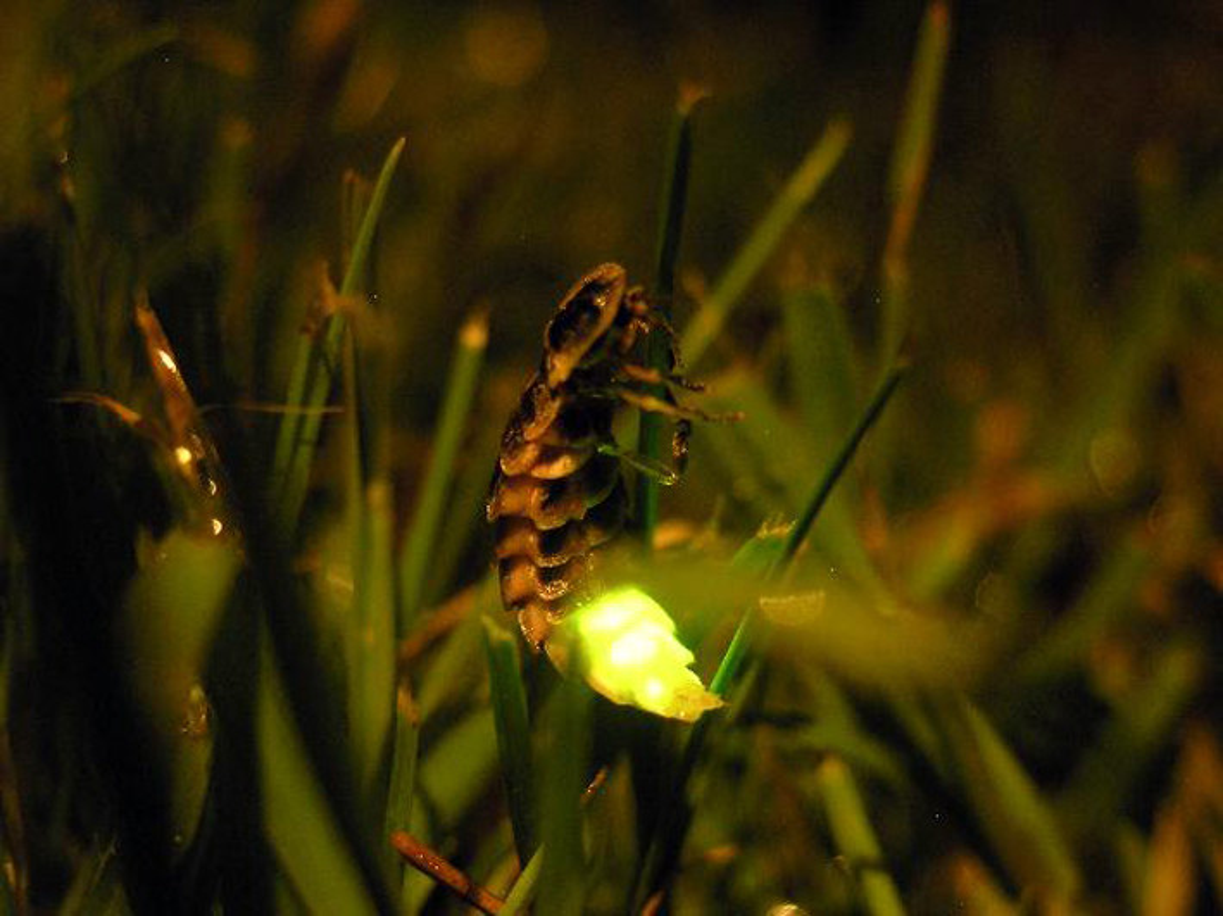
Relative to the camera, the blade of grass at pixel <739, 656> sits at a depth of 77 mm.
Taking depth into account, the illuminated grass blade at pixel <664, 304> and the blade of grass at pixel <739, 656> are 14 mm apart.
The camera is separated from the illuminated grass blade at pixel <664, 304> by 82 mm.
The camera depth at point <185, 754> is 70 mm.
